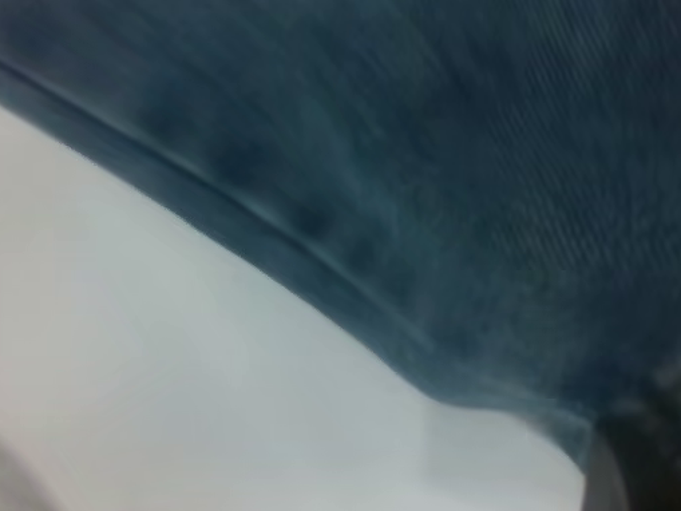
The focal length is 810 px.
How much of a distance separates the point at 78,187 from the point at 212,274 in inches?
1.41

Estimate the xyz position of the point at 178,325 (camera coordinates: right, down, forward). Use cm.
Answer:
(-3.7, 1.6, 18.5)

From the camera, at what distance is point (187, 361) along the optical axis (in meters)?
0.19

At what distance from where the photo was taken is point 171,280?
0.18 metres

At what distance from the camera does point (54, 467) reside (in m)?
0.20

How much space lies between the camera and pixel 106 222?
0.601 feet

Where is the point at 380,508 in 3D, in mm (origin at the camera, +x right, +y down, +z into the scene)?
(9, 57, 184)

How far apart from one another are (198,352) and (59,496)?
2.29 inches

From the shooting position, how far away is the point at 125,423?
196 mm

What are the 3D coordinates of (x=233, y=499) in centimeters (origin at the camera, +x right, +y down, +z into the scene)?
(-2.5, 5.8, 19.3)

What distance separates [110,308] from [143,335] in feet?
0.03

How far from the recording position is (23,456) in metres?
0.21

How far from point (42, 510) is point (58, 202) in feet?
1.44

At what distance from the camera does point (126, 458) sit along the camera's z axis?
198 mm

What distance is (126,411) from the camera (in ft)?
0.64

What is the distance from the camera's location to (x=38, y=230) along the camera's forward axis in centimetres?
18.9

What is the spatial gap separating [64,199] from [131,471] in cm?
6.7
